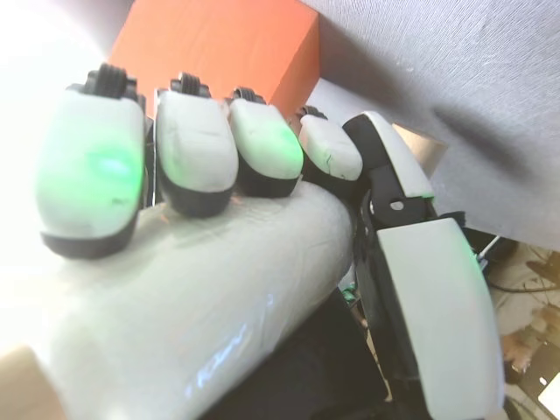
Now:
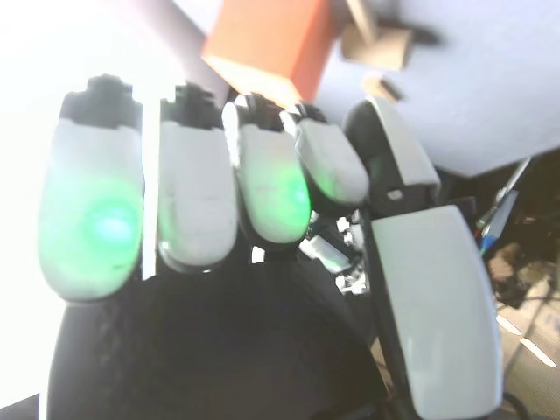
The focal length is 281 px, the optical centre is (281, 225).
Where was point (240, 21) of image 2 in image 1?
[155, 47]
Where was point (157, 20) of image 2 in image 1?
out of view
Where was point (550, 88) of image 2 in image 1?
out of view
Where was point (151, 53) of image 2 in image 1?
[54, 24]
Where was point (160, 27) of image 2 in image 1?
out of view
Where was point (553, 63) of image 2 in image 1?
out of view
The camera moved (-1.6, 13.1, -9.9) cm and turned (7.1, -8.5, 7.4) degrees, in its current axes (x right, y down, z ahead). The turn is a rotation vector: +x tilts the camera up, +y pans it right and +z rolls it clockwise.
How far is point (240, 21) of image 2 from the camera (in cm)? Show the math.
In image 1: (155, 47)
Lens distortion: too large to triangulate
Estimated depth ≈ 26.6 cm
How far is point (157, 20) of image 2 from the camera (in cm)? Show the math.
In image 1: out of view, so can't triangulate
Estimated depth ≈ 41.8 cm
